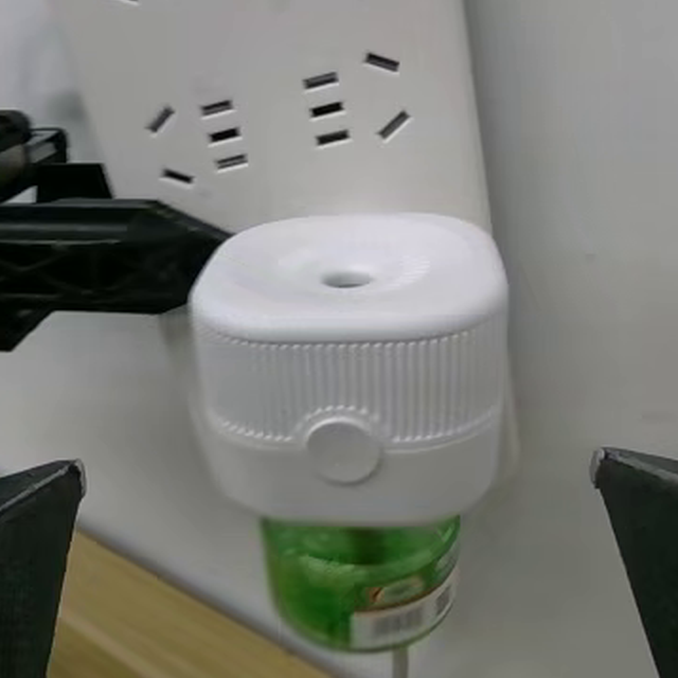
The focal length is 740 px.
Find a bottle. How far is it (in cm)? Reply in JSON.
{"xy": [356, 589], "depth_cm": 17.3}
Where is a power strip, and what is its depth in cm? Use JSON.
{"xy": [260, 88], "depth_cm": 16.8}
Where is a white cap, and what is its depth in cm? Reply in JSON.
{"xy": [351, 330], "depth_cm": 12.0}
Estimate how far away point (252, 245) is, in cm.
16.5
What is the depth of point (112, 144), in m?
0.186
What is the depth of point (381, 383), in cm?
12.3
